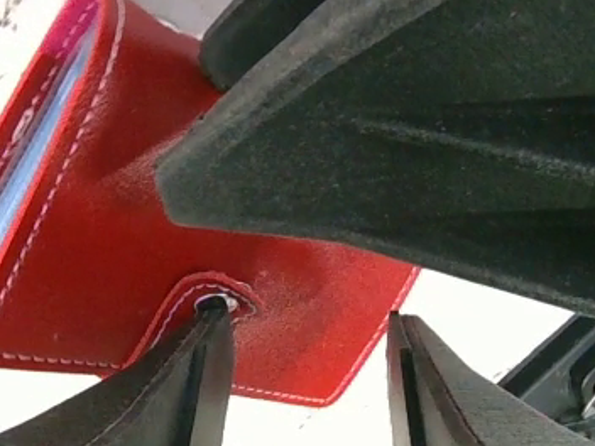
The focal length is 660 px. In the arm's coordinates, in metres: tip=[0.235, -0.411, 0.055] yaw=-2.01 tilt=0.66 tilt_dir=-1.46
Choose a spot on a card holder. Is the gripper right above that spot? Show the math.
Card holder: at (88, 274)
Going straight down, the gripper lands at: (277, 298)
Gap right in the image ~ -0.041 m
Gap up in the image ~ 0.022 m
Image right, in the arm's axes = (cos(yaw), sin(yaw)) = (cos(-2.01), sin(-2.01)) = (-0.425, -0.905)
Image up, in the arm's axes = (-sin(yaw), cos(yaw)) = (0.905, -0.425)
Move = gap right * image right + gap up * image up = -0.041 * (-0.425, -0.905) + 0.022 * (0.905, -0.425) = (0.037, 0.028) m
New position = tip + move = (0.235, -0.411) + (0.037, 0.028) = (0.272, -0.383) m
Length of the move = sqrt(0.037**2 + 0.028**2) = 0.046 m
Lined up (within 0.02 m)? 0.046 >= 0.02, so no
